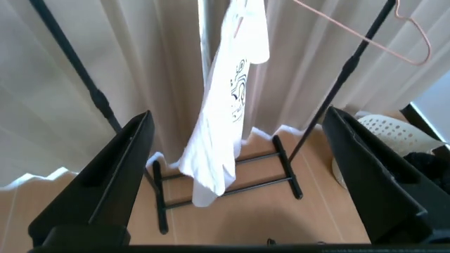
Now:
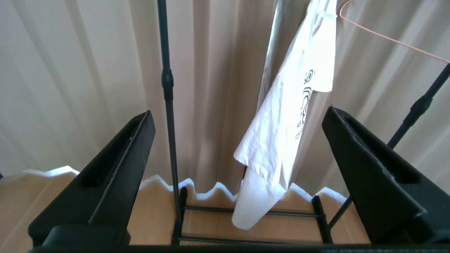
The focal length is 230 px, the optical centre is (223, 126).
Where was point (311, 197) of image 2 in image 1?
[270, 137]
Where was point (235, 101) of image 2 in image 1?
[180, 79]
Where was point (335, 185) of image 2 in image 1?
[291, 122]
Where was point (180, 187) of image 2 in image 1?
[151, 162]
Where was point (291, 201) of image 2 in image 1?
[254, 143]
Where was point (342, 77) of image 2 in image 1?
[281, 34]
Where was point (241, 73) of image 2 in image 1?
[177, 52]
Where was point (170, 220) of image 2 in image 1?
[150, 194]
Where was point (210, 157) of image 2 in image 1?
[170, 131]
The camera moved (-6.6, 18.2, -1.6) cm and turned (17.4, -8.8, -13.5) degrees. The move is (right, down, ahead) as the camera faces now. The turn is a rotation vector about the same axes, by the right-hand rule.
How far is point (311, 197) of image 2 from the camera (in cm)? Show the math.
Same point in image 1: (270, 137)
Lens distortion: small
Corrected for the turn = (270, 137) rotated by (-17.4, 8.8, 13.5) degrees = (300, 229)
Disparity in y = 229 − 197 = 32 px
Pixels from centre = 229 − 126 = 103 px
Depth = (focal length × move down − pixels from centre × move ahead) ÷ disparity = (230 × 18.2 − 103 × (-1.6)) ÷ 32 = (4186 − (-164.8)) ÷ 32 = 4350.8 ÷ 32 = 136.0 cm
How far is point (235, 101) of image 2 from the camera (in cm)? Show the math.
Same point in image 1: (180, 79)
Lens distortion: small
Corrected for the turn = (180, 79) rotated by (-17.4, 8.8, 13.5) degrees = (220, 145)
Disparity in y = 145 − 101 = 44 px
Pixels from centre = 145 − 126 = 19 px
Depth = (focal length × move down − pixels from centre × move ahead) ÷ disparity = (230 × 18.2 − 19 × (-1.6)) ÷ 44 = (4186 − (-30.4)) ÷ 44 = 4216.4 ÷ 44 = 95.8 cm
